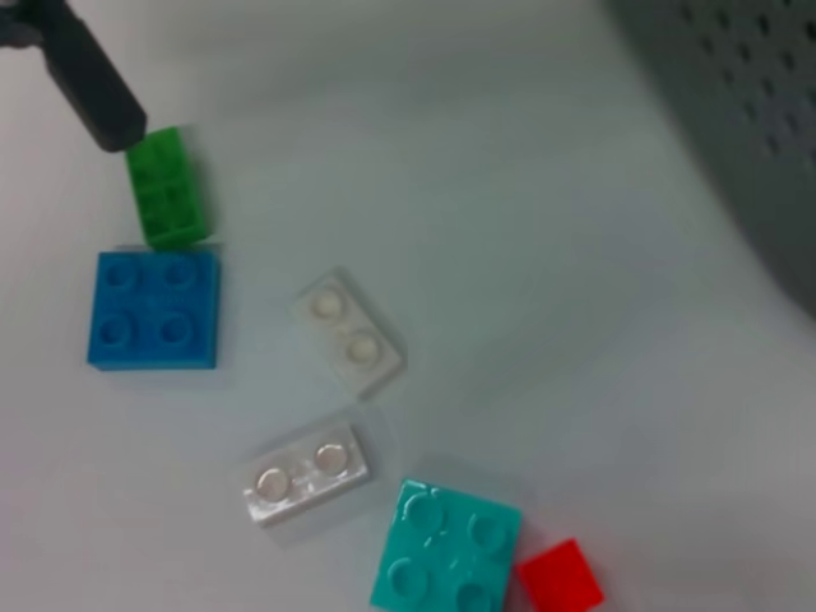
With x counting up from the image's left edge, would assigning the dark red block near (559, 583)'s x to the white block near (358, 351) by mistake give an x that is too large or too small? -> too large
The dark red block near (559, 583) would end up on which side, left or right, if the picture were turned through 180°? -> left
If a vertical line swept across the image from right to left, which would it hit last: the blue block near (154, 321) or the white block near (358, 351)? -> the blue block
